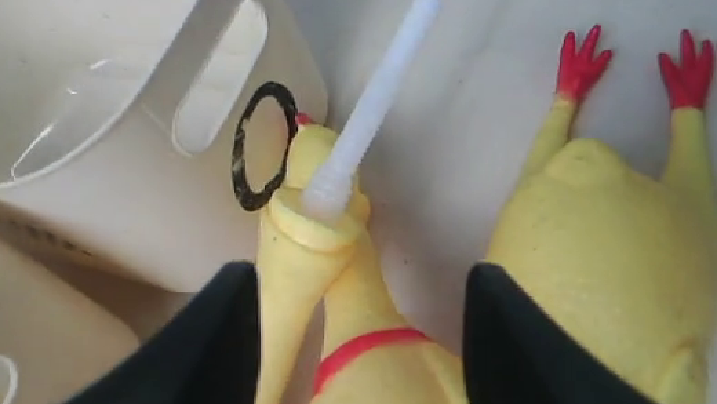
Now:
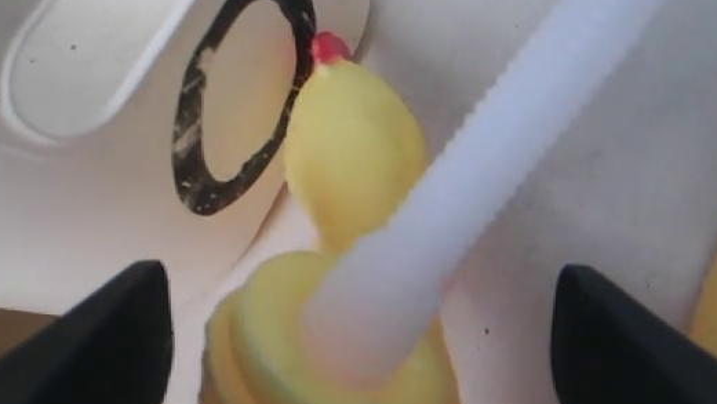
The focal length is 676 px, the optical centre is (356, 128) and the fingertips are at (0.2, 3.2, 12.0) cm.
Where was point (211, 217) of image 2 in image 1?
[251, 212]
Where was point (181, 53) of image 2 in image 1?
[234, 119]
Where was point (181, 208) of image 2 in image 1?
[236, 203]
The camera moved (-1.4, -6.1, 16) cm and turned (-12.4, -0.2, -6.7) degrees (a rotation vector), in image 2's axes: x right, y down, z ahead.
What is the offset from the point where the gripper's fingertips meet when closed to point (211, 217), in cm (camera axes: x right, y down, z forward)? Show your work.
Match in image 1: (251, 212)
Lens distortion: small
Without the rotation = (251, 212) rotated by (12.4, 0.2, 6.7) degrees = (253, 53)
Shift in y = 53 - 217 = -164 px
Pixels from centre = 53 - 128 = -75 px
Depth = (focal length * move down - pixels from centre * move ahead) / shift = (676 * (-6.1) - (-75) * 16) / (-164) = (-4123.6 - (-1200)) / (-164) = -2923.6 / (-164) = 17.8 cm
Right of the camera = (x - centre x) * depth / focal length = (211 - 356) * 17.8 / 676 = -3.8 cm
Down from the camera = (y - centre y) * depth / focal length = (217 - 128) * 17.8 / 676 = 2.3 cm
From the fingertips = (right, down, depth) - fingertips = (-3.8, 2.3, 17.8) - (0.2, 3.2, 12.0) = (-4.0, -0.9, 5.8) cm
Between the fingers? no
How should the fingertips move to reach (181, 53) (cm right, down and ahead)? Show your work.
Match in image 1: (234, 119)
Lens distortion: small
Without the rotation = (234, 119) rotated by (12.4, 0.2, 6.7) degrees = (244, -44)
Shift in y = -44 - 53 = -97 px
Pixels from centre = -44 - 128 = -172 px
Depth = (focal length * move down - pixels from centre * move ahead) / shift = (676 * (-6.1) - (-172) * 16) / (-97) = (-4123.6 - (-2752)) / (-97) = -1371.6 / (-97) = 14.1 cm
Right of the camera = (x - centre x) * depth / focal length = (181 - 356) * 14.1 / 676 = -3.7 cm
Down from the camera = (y - centre y) * depth / focal length = (53 - 128) * 14.1 / 676 = -1.6 cm
From the fingertips = (right, down, depth) - fingertips = (-3.7, -1.6, 14.1) - (0.2, 3.2, 12.0) = (-3.9, -4.8, 2.1) cm
Between the fingers? no
